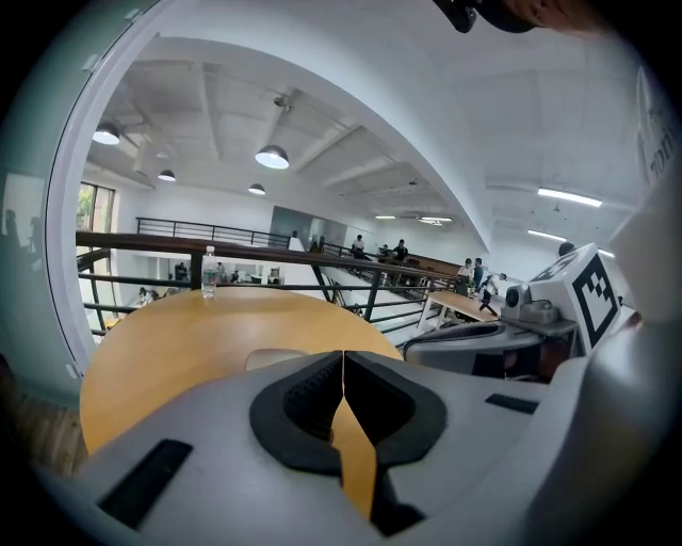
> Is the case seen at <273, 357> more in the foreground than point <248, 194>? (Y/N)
Y
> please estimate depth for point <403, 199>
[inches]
~175.7 inches
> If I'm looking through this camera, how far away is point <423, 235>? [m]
~4.954 meters
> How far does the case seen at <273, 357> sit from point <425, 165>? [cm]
~191.7 centimeters
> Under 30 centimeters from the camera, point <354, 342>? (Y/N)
N
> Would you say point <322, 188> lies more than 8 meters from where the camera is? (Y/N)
N
